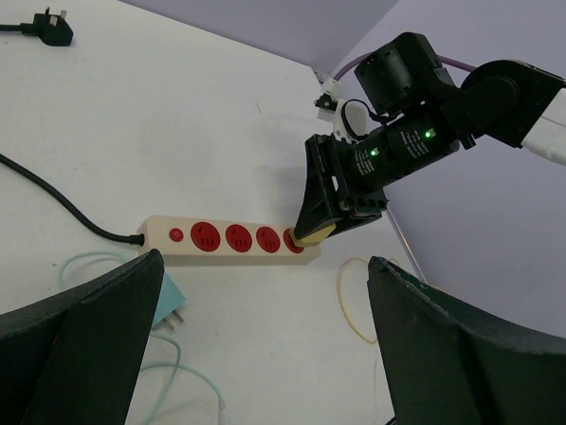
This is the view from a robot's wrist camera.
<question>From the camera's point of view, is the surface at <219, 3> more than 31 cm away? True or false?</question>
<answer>True.</answer>
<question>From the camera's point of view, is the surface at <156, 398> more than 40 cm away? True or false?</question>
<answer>False.</answer>
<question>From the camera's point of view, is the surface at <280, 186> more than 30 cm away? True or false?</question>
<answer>True.</answer>
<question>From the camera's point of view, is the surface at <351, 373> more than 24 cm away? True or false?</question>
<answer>True.</answer>
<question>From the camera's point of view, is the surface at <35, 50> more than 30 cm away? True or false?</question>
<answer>True.</answer>
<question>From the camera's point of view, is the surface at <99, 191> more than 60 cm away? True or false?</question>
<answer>False.</answer>
